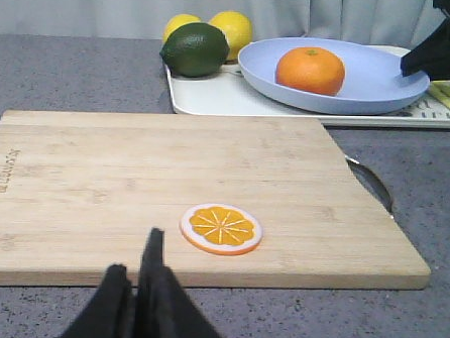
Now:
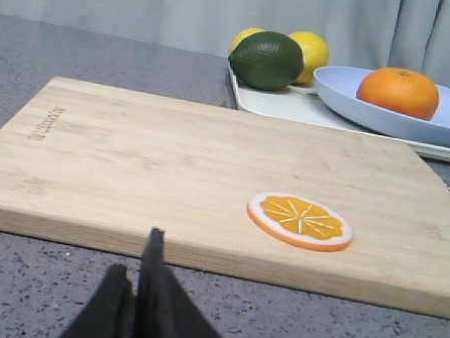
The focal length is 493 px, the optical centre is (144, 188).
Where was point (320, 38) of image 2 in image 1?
[242, 16]
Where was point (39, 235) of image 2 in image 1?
[18, 283]
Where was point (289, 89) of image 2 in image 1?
[220, 70]
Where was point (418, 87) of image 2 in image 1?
[324, 65]
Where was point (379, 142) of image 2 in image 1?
[293, 124]
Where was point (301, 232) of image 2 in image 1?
[221, 242]
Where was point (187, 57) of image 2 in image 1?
[125, 47]
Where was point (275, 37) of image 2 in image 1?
[199, 29]
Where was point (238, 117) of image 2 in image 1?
[172, 123]
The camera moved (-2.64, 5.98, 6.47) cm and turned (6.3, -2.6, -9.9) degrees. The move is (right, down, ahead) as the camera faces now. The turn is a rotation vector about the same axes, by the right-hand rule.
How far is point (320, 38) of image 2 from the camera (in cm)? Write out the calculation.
Match in image 1: (242, 16)
Lens distortion: small
Corrected for the turn = (242, 16) rotated by (-6.3, 2.6, 9.9) degrees = (285, 94)
Disparity in y = 94 - 38 = 56 px
Pixels from centre = 94 - 188 = -94 px
Depth = (focal length * move down - pixels from centre * move ahead) / disparity = (493 * 5.98 - (-94) * 6.47) / 56 = (2948.14 - (-608.18)) / 56 = 3556.32 / 56 = 63.5 cm
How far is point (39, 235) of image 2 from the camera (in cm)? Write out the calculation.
Match in image 1: (18, 283)
Lens distortion: small
Corrected for the turn = (18, 283) rotated by (-6.3, 2.6, 9.9) degrees = (19, 317)
Disparity in y = 317 - 235 = 82 px
Pixels from centre = 317 - 188 = 129 px
Depth = (focal length * move down - pixels from centre * move ahead) / disparity = (493 * 5.98 - 129 * 6.47) / 82 = (2948.14 - 834.63) / 82 = 2113.51 / 82 = 25.8 cm
